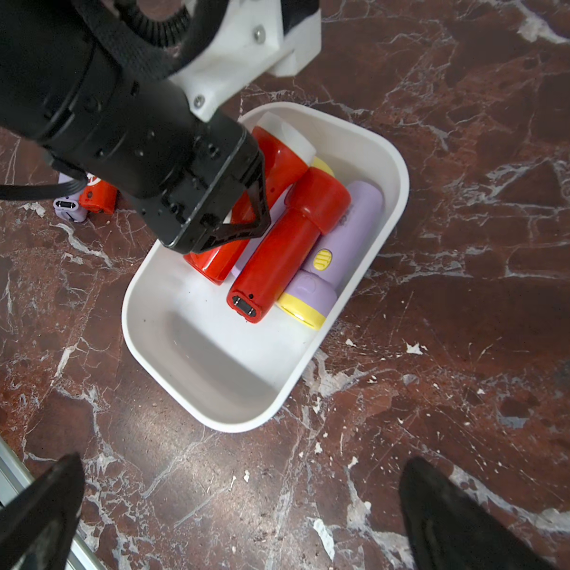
Is the gripper lined up with the red flashlight @ (317, 200) to within 50 mm? True or false? Answer: false
Hey, is the white storage box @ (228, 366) within 100 mm of your fingertips right now? True or false? Answer: false
How big is the gap between the gripper tips and the lavender flashlight @ (308, 299)? Answer: 176 mm
What's the camera depth reading for the red flashlight @ (317, 200)? Answer: 246 mm
